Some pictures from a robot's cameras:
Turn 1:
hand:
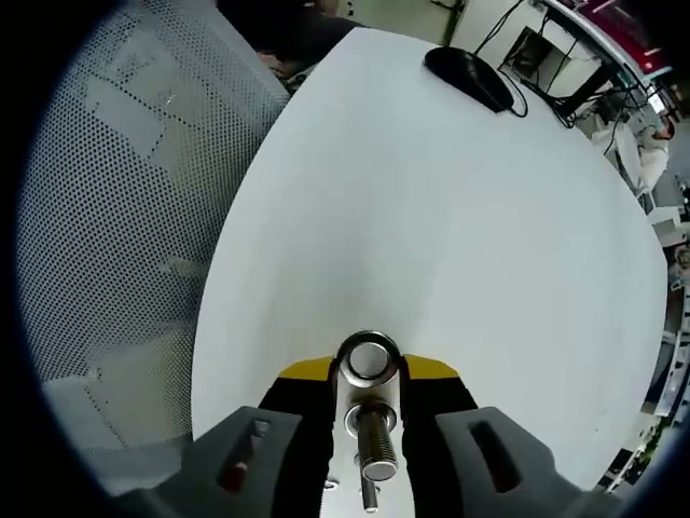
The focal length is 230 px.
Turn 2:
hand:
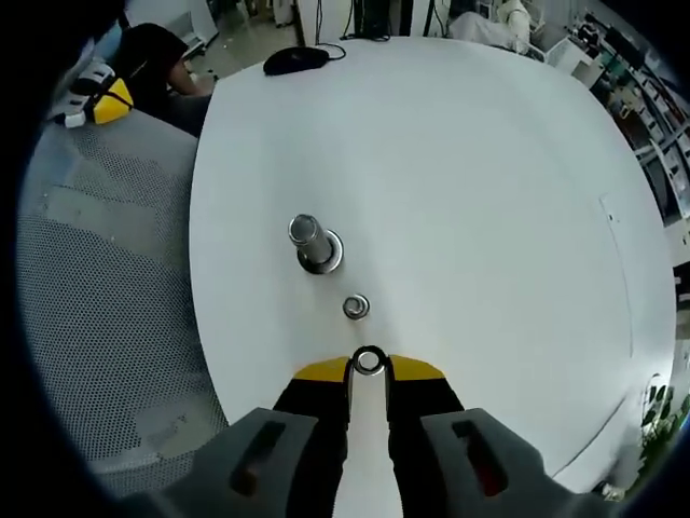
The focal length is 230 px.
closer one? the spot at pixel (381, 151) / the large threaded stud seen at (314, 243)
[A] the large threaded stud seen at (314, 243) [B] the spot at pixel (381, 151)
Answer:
[A] the large threaded stud seen at (314, 243)
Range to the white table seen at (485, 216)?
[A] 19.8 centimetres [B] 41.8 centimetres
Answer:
[A] 19.8 centimetres
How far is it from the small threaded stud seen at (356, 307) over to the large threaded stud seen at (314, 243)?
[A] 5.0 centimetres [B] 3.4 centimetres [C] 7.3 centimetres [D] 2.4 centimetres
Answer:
[C] 7.3 centimetres
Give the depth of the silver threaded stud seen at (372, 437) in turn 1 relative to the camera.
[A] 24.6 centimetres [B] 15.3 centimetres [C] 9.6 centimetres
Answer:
[C] 9.6 centimetres
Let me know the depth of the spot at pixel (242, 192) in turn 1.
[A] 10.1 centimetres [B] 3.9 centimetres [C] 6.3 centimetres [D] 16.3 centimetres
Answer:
[D] 16.3 centimetres
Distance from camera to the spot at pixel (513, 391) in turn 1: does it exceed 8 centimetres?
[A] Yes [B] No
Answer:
[A] Yes
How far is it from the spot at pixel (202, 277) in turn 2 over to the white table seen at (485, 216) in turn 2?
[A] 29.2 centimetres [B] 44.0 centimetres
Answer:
[A] 29.2 centimetres
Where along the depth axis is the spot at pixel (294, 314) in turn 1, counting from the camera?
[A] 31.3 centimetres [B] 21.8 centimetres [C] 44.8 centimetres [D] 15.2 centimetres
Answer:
[D] 15.2 centimetres
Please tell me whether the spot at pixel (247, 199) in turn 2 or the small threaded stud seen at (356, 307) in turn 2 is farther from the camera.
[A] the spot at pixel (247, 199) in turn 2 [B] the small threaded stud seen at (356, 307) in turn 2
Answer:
[A] the spot at pixel (247, 199) in turn 2
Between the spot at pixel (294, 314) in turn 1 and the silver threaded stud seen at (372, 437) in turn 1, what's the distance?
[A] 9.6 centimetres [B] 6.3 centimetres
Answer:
[A] 9.6 centimetres
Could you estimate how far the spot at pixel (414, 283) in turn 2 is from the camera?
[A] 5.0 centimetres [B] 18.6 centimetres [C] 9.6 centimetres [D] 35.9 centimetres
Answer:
[B] 18.6 centimetres
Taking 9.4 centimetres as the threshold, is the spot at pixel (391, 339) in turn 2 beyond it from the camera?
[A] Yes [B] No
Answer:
[A] Yes
